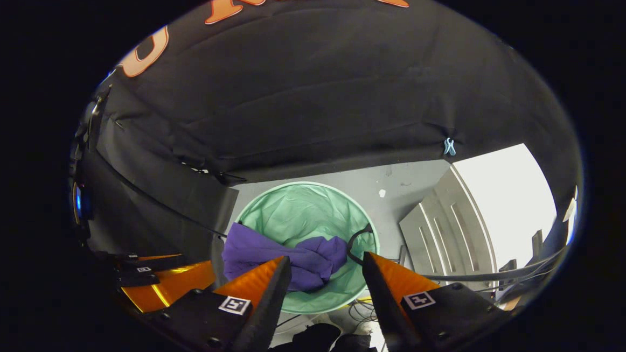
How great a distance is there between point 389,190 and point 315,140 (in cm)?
57.7

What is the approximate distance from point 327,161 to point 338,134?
248 millimetres

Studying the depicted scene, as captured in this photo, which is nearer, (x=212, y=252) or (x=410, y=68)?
(x=410, y=68)

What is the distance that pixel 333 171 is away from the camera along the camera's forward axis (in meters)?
1.14

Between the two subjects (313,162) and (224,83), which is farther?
(313,162)

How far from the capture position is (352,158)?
102.6cm

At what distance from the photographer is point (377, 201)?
978 millimetres

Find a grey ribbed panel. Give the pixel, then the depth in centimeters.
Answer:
(449,225), 37.5 centimeters

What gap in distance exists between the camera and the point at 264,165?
3.302ft

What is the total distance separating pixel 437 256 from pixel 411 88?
2.538 feet

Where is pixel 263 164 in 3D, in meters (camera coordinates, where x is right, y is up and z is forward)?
(-0.294, 0.077, 1.000)

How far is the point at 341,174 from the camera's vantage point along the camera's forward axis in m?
1.15

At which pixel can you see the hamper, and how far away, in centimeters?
(298, 204), 60.9 centimeters

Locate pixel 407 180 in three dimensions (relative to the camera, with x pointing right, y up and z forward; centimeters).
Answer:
(62.6, -2.6, 102.4)

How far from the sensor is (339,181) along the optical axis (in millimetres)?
1115

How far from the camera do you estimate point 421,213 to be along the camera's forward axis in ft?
1.84

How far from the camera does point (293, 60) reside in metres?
0.45

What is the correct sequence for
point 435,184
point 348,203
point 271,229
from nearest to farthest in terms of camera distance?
point 348,203, point 271,229, point 435,184

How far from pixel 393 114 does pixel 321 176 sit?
0.65 meters
